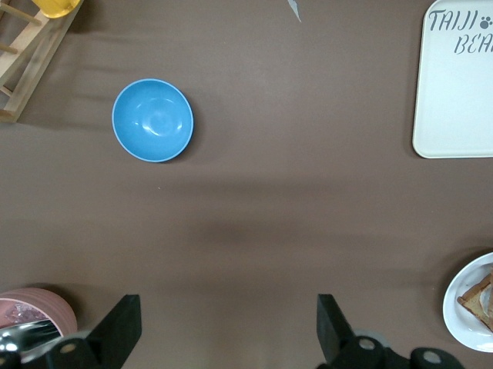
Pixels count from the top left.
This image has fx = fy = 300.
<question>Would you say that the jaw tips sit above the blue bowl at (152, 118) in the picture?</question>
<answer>No.</answer>
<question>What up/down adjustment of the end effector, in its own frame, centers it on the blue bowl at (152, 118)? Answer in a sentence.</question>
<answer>Viewed through the wrist-mounted camera, the blue bowl at (152, 118) is displaced vertically from the gripper's boresight by 15.3 cm up.</answer>
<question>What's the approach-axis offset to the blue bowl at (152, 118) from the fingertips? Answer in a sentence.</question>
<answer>Measured along the approach axis, the fingertips are short of the blue bowl at (152, 118) by 38.3 cm.</answer>
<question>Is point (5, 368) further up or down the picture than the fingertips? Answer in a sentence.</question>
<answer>In the picture, point (5, 368) appears further down.</answer>
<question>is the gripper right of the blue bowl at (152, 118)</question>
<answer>yes</answer>
